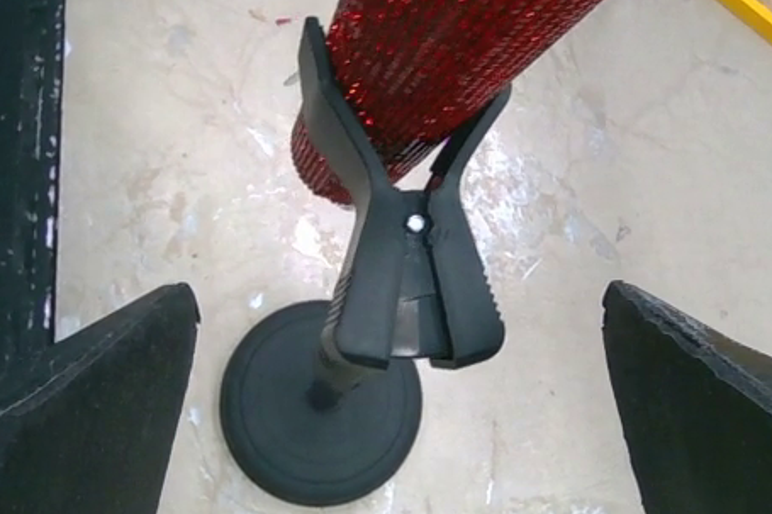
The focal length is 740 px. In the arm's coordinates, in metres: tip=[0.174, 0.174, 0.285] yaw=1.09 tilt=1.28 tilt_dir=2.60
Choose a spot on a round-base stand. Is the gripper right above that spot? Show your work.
Round-base stand: at (318, 457)
Going straight down, the gripper lands at: (392, 346)
Error right in the image ≈ 0.005 m (measured parallel to the ground, though from here the point appears left of the landing spot)
Error up in the image ≈ 0.014 m (measured parallel to the ground, though from here the point appears below the landing spot)
Image right, in the arm's axes = (cos(yaw), sin(yaw)) = (cos(1.09), sin(1.09)) = (0.462, 0.887)
Image up, in the arm's axes = (-sin(yaw), cos(yaw)) = (-0.887, 0.462)
Move = error right × image right + error up × image up = 0.005 × (0.462, 0.887) + 0.014 × (-0.887, 0.462) = (-0.010, 0.011) m
New position = tip + move = (0.174, 0.174) + (-0.010, 0.011) = (0.164, 0.185) m
Distance to move = √((-0.010)² + 0.011²) = 0.015 m
Lined up (within 0.02 m)? 0.015 < 0.02, so yes
